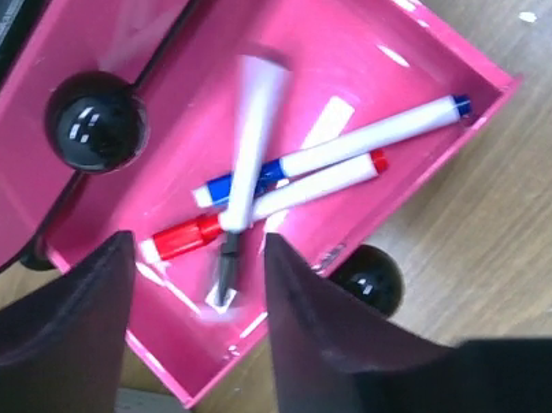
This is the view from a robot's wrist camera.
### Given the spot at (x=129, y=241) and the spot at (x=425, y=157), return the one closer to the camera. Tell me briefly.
The spot at (x=129, y=241) is closer.

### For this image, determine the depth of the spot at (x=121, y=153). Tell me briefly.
Approximately 6.0 inches.

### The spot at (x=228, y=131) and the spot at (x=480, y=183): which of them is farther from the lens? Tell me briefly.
The spot at (x=480, y=183), it's more distant.

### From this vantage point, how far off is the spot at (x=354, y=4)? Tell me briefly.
The depth is 7.8 inches.

